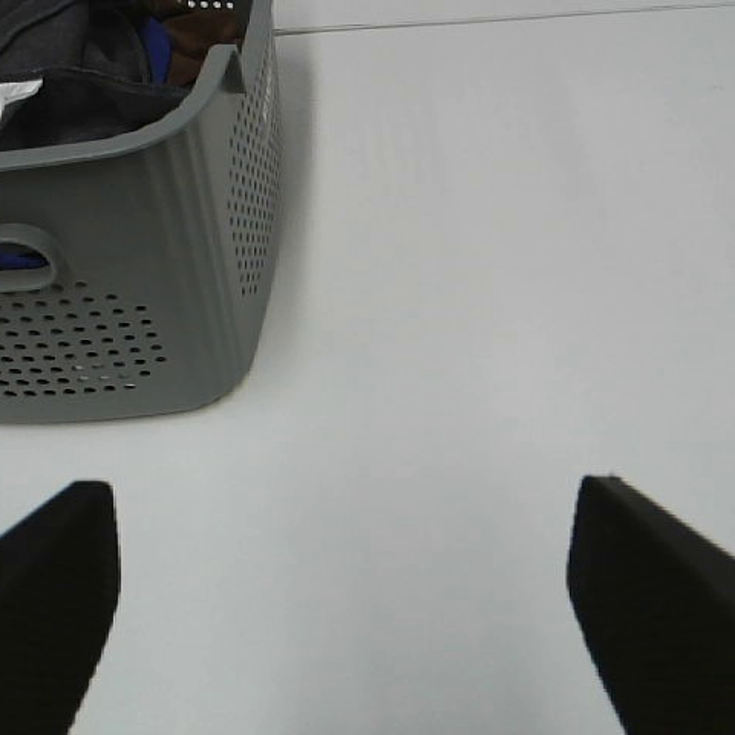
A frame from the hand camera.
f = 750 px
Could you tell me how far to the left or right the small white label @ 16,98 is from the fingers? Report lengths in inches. 6.8 in left
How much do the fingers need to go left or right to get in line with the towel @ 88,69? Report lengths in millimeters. 136 mm left
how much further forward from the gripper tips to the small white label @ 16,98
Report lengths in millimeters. roughly 332 mm
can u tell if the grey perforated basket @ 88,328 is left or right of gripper left
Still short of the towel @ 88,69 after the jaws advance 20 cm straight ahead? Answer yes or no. yes
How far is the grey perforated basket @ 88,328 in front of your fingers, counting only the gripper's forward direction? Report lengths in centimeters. roughly 23.2 cm
